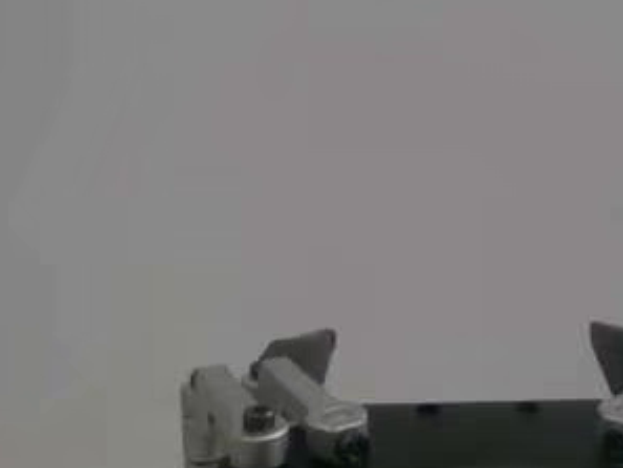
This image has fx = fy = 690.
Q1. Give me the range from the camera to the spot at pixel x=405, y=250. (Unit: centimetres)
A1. roughly 55.4 centimetres

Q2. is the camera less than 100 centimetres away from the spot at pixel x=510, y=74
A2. yep

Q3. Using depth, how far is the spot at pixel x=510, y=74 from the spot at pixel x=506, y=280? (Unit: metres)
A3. roughly 0.174 metres

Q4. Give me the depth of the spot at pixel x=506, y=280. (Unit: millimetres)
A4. roughly 552 millimetres

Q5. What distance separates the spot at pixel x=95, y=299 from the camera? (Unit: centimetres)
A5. roughly 55.8 centimetres

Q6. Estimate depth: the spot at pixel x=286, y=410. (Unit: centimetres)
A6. roughly 16.6 centimetres

